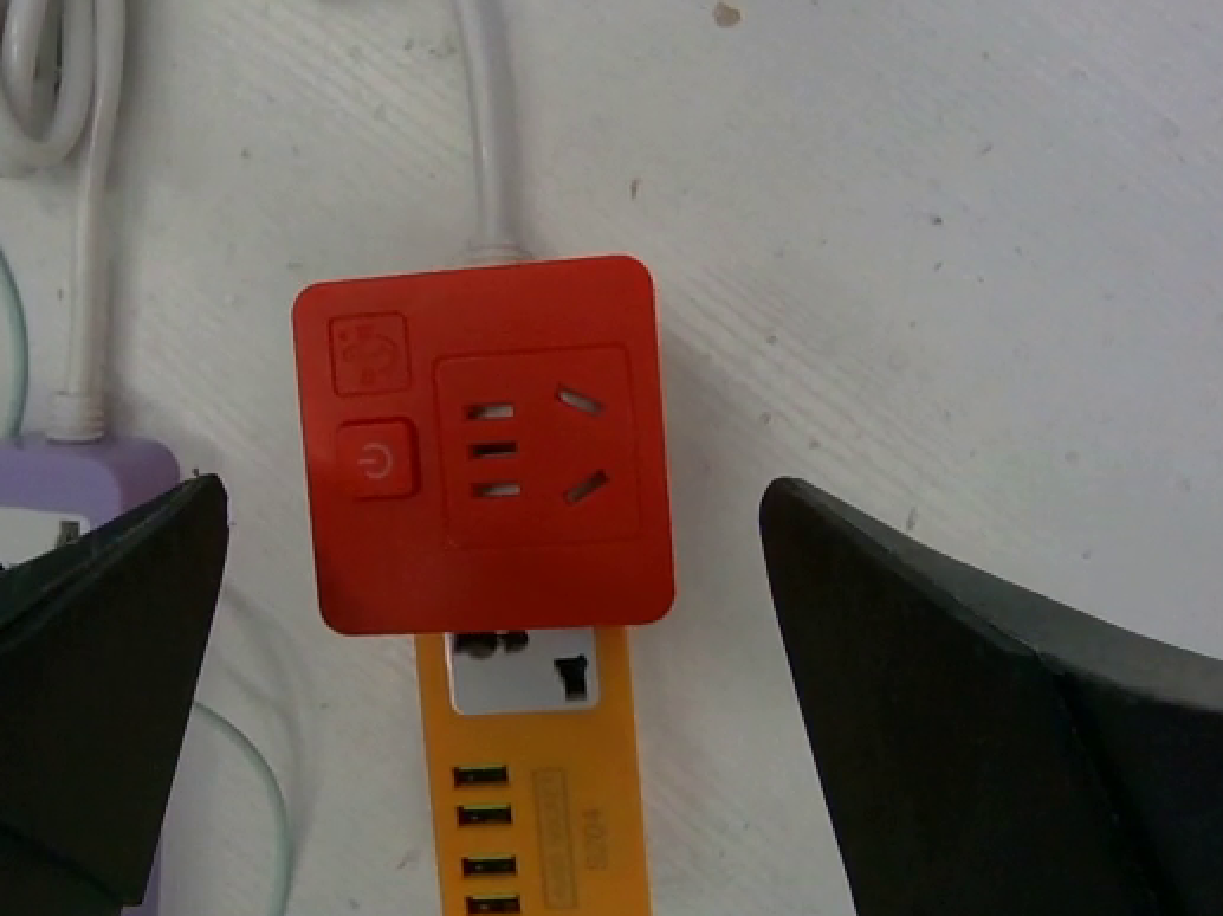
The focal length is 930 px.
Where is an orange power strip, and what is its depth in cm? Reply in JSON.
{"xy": [519, 777], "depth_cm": 21.2}
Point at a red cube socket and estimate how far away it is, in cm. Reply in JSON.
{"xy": [483, 441], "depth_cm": 14.8}
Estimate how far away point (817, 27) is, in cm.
22.5
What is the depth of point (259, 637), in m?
0.25
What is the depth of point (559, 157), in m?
0.23
